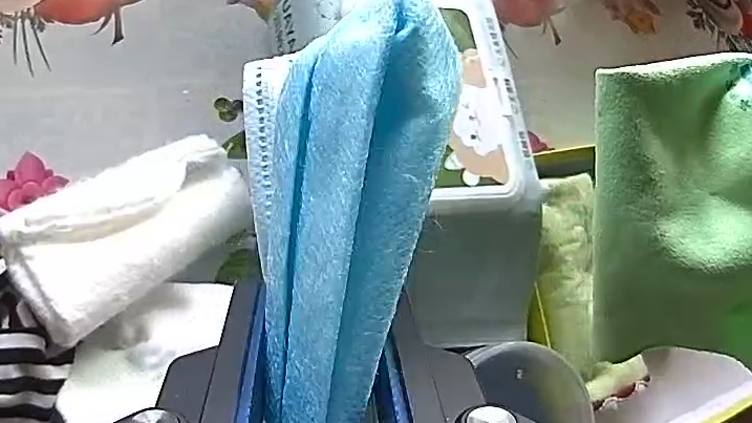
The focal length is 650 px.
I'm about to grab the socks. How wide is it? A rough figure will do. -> Somewhere near 5 cm.
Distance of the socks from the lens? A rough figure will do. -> Maybe 22 cm.
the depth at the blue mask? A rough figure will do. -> 9 cm or so.
